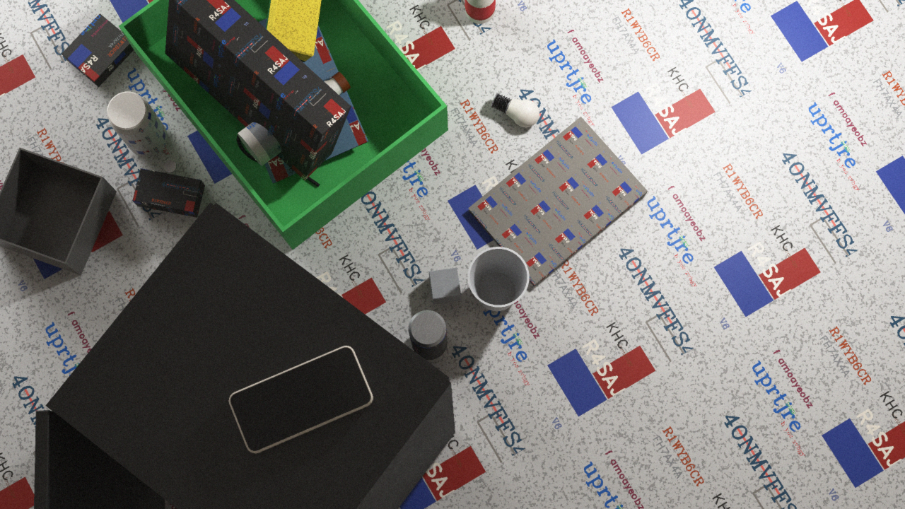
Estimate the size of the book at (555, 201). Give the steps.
Real size ≈ 22.2 cm
Edges: (502, 246), (614, 153)
Apparent size = √((614 − 502)² + (246 − 153)²) = 146 px
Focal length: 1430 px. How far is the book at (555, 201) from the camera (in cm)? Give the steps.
Depth = focal length × real size ÷ apparent size = 1430 × 22.2 ÷ 146 = 217.4 cm
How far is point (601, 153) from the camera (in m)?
2.167
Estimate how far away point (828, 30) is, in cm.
222.0
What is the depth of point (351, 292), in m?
2.141
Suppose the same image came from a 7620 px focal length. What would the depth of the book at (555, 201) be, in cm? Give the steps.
Depth = focal length × real size ÷ apparent size = 7620 × 22.2 ÷ 146 = 1158.7 cm
